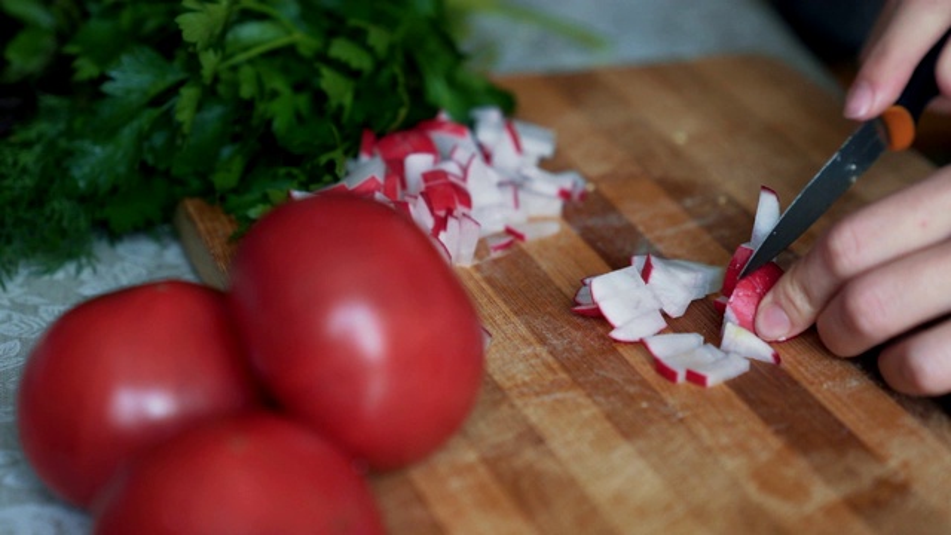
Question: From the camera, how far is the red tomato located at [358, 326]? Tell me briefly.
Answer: Looks like 40.4 cm.

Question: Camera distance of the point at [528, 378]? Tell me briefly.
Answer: Estimated at 47.4 cm.

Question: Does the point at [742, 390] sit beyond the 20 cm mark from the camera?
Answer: Yes.

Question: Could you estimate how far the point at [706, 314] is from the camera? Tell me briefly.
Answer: I'd say 51.0 cm.

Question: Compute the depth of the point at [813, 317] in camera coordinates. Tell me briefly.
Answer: It's about 49.2 cm away.

